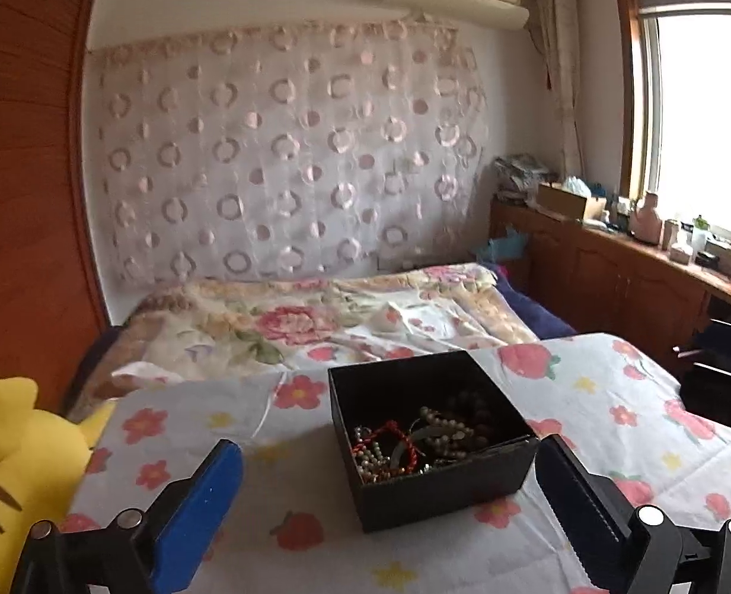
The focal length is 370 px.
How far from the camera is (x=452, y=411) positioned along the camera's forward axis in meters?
0.308

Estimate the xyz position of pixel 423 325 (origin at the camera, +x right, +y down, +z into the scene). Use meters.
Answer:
(0.172, 0.085, 1.085)

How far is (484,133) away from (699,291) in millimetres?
1560

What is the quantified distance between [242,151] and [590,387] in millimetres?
1933

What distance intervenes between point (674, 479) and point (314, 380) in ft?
1.245

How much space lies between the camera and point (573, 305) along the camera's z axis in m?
1.594

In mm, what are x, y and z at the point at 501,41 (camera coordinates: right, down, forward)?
(825, -1692, 1819)

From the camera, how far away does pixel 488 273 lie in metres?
1.397

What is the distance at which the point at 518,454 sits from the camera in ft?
0.689

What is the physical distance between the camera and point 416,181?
2.062 meters

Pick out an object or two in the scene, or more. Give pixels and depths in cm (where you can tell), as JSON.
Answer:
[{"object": "black box", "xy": [453, 483], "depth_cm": 20.4}, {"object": "yellow plush toy", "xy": [0, 486]}, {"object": "floral quilt", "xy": [296, 320], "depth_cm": 112.6}, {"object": "jewelry", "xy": [421, 445], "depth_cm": 27.2}]

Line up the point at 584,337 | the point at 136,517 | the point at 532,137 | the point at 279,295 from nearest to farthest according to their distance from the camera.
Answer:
the point at 136,517 → the point at 584,337 → the point at 279,295 → the point at 532,137

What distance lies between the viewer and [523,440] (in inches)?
8.80

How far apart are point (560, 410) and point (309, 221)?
1.871 meters

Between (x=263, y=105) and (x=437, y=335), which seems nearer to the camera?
(x=437, y=335)

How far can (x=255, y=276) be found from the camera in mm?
2066

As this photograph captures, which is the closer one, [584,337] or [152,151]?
[584,337]

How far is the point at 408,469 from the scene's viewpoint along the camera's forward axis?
0.802 feet
